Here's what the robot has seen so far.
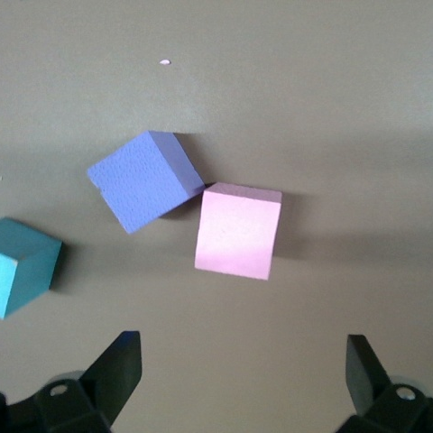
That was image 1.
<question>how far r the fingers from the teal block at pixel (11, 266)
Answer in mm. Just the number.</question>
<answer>242</answer>
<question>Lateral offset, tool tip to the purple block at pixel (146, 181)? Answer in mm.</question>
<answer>81 to the left</answer>
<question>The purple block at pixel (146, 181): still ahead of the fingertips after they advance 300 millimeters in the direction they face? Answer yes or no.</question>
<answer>No</answer>
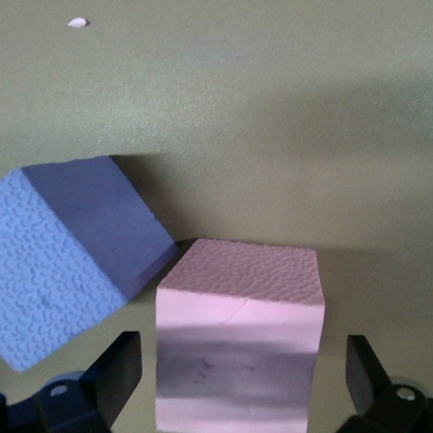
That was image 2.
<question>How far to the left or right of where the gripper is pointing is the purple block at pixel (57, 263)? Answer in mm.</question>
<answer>63 to the left</answer>
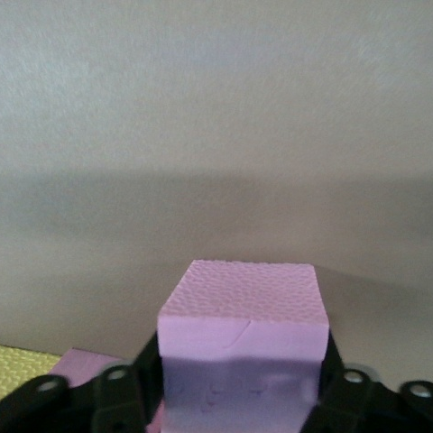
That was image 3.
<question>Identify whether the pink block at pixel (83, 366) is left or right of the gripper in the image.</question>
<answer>left</answer>
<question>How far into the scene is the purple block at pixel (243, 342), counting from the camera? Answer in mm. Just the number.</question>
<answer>119</answer>
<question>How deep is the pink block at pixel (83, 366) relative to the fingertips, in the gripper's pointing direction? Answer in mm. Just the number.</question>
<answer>10</answer>
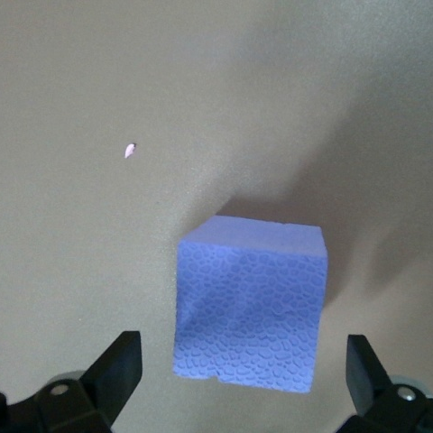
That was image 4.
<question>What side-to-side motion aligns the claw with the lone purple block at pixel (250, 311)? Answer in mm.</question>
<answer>4 to the right</answer>
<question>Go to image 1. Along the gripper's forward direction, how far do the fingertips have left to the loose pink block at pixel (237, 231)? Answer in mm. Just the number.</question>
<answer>111</answer>
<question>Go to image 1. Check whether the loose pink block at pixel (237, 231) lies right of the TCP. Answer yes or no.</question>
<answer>No</answer>
